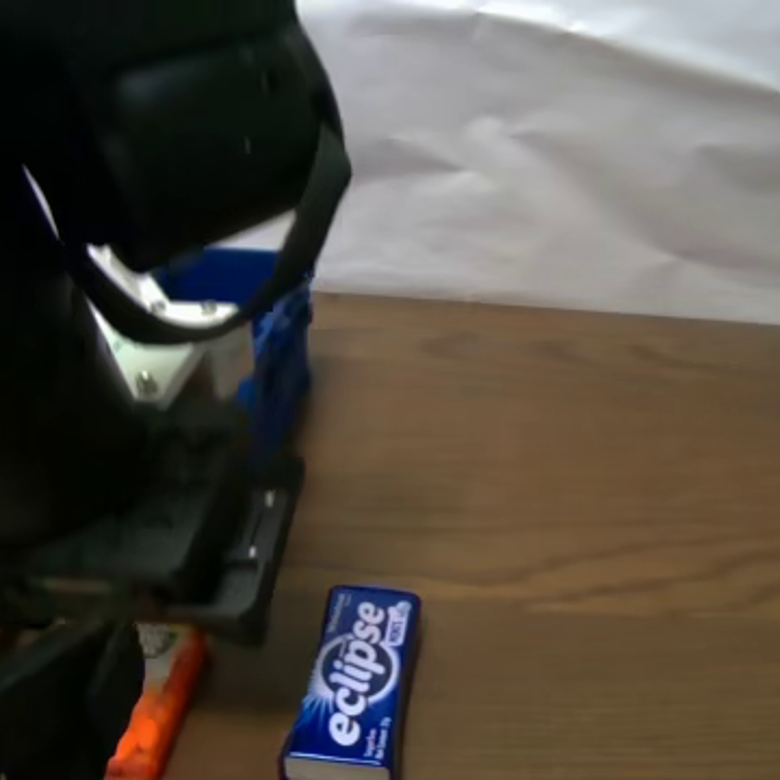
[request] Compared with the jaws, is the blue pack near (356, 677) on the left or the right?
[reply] left
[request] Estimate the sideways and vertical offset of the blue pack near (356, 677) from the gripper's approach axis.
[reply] left 0.046 m, down 0.136 m
